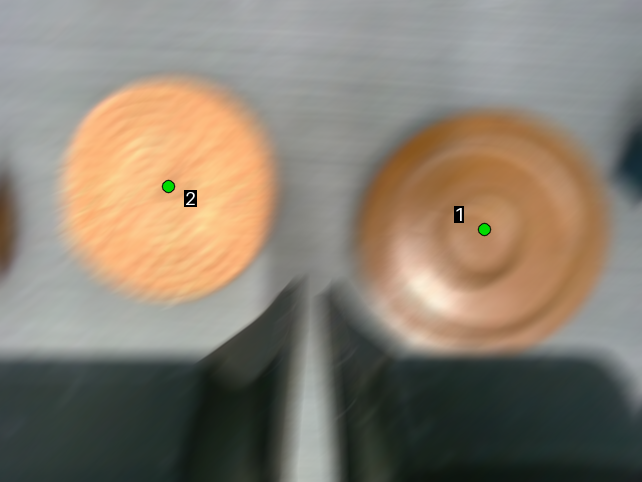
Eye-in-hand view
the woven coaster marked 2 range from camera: 0.177 metres
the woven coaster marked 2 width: 0.098 metres
